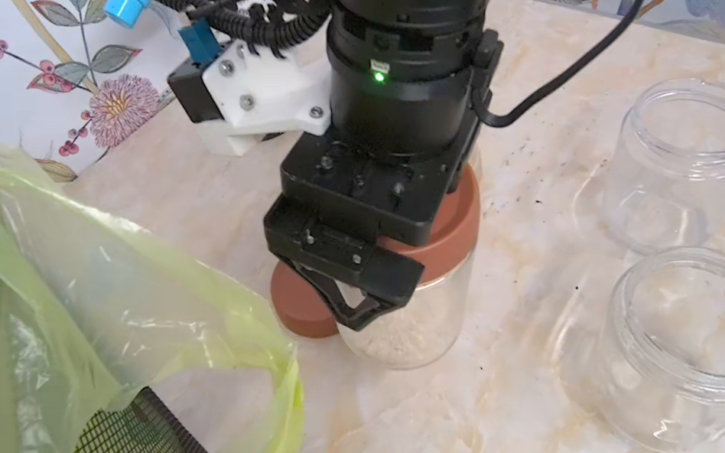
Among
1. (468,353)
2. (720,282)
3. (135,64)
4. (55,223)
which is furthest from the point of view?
(135,64)

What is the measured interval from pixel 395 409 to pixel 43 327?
0.265 meters

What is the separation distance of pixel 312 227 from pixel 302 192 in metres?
0.015

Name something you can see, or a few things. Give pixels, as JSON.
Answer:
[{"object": "reddish-brown lid", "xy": [460, 218]}]

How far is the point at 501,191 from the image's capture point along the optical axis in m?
0.472

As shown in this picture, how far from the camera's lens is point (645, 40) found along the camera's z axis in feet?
1.844

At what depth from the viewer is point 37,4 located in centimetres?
48.7

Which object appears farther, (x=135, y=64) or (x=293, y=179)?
(x=135, y=64)

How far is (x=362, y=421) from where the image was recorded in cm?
37.0

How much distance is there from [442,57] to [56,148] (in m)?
0.529

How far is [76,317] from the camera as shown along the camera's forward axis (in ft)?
0.594

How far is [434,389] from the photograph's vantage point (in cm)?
37.5

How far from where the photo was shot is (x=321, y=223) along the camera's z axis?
0.211 m

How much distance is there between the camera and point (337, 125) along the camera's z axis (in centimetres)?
20.3

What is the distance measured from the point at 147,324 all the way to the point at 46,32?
44.3 centimetres

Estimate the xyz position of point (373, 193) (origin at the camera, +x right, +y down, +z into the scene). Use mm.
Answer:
(4, -12, 196)

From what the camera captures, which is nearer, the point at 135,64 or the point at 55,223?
the point at 55,223

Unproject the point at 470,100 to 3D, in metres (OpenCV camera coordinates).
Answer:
(0.044, -0.048, 0.211)
